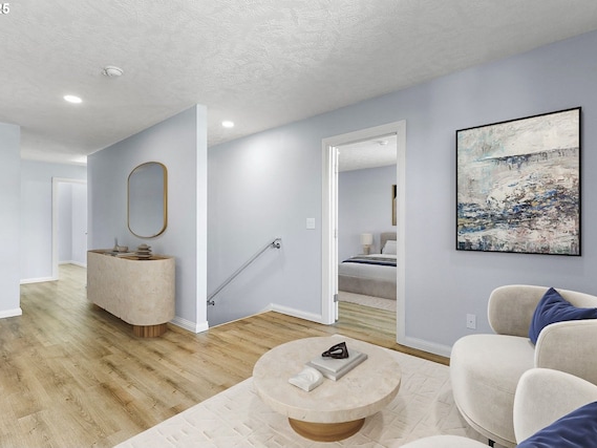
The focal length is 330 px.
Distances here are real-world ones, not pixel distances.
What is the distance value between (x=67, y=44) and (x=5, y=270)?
3409 mm

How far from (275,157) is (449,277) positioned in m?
2.56

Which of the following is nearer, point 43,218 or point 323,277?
point 323,277

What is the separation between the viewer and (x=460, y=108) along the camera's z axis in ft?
8.97

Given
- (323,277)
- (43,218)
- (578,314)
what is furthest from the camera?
(43,218)

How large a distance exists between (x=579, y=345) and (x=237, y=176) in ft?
13.8

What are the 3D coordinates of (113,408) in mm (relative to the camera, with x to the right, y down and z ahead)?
(-1167, 1167, 2058)

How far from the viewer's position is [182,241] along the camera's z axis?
12.0 feet

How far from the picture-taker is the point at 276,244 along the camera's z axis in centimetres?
423

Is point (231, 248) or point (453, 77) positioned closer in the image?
point (453, 77)

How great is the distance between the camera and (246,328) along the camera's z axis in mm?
3554

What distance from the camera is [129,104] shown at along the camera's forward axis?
135 inches

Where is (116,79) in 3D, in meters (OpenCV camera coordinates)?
(-1.58, -1.26, 2.84)

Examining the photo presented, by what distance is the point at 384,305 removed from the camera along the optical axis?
454 cm

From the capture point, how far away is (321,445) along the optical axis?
168cm

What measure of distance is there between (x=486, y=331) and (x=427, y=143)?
165 centimetres

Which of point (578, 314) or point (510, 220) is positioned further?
point (510, 220)

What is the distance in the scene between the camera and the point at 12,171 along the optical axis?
4208mm

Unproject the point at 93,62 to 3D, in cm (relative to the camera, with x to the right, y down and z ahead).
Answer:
(-159, -126, 253)

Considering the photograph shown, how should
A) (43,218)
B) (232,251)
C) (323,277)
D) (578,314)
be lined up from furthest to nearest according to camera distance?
(43,218), (232,251), (323,277), (578,314)

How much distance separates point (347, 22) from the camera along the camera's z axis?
6.73 ft

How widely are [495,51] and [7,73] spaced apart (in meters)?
3.89

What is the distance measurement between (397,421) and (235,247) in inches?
135
